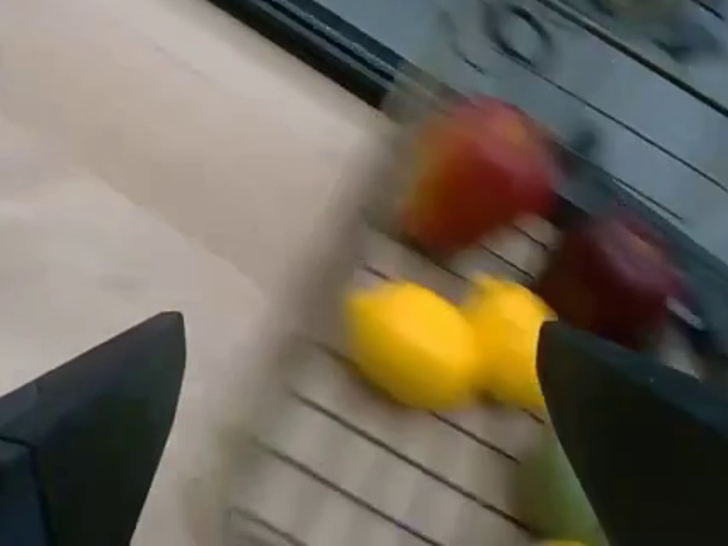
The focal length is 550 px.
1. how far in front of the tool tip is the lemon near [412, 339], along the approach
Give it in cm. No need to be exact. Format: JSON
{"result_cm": 13}
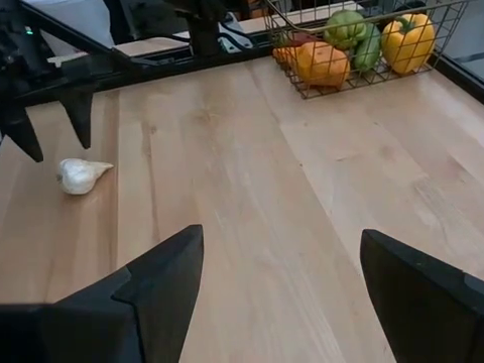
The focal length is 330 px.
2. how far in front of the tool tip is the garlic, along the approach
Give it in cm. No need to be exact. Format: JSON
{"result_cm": 28}
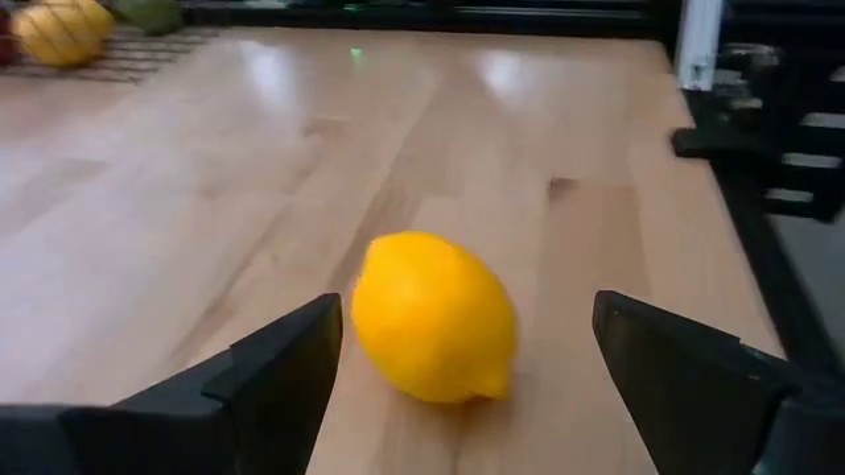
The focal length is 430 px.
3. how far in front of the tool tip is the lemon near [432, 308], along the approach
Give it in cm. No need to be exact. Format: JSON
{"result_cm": 2}
